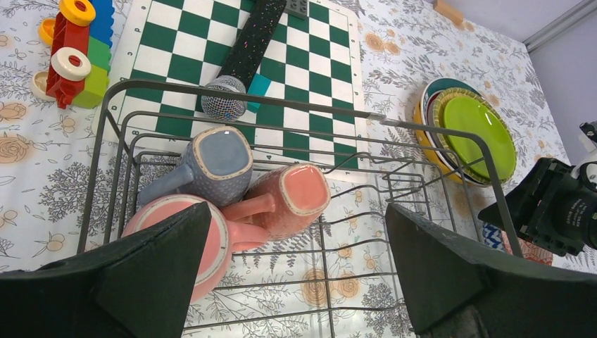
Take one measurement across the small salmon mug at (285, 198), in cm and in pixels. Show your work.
Actual size ≈ 5.8 cm
Edges: (264, 175), (308, 225)
Size in the image = √((308 − 264)² + (225 − 175)²) = 67 px
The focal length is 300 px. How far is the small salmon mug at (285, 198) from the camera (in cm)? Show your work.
Distance = focal length × actual size ÷ size in the image = 300 × 5.8 ÷ 67 = 26.0 cm
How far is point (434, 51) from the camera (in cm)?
60.5
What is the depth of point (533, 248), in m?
0.434
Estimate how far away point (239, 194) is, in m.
0.259
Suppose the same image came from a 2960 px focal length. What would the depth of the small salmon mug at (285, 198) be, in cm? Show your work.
Distance = focal length × actual size ÷ size in the image = 2960 × 5.8 ÷ 67 = 256.2 cm
